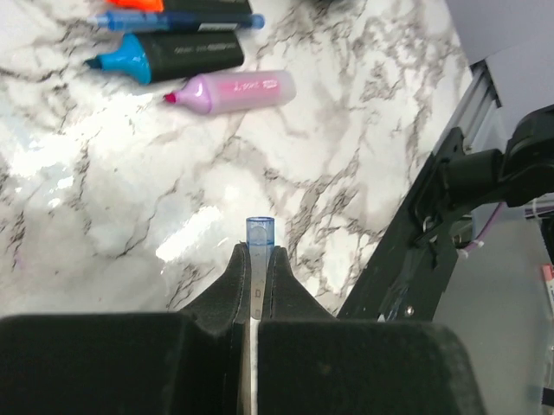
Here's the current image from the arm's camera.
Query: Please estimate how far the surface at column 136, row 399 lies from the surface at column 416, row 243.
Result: 36 cm.
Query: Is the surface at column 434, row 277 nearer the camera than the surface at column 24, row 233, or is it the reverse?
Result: The surface at column 24, row 233.
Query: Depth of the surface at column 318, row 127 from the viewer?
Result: 28 cm.
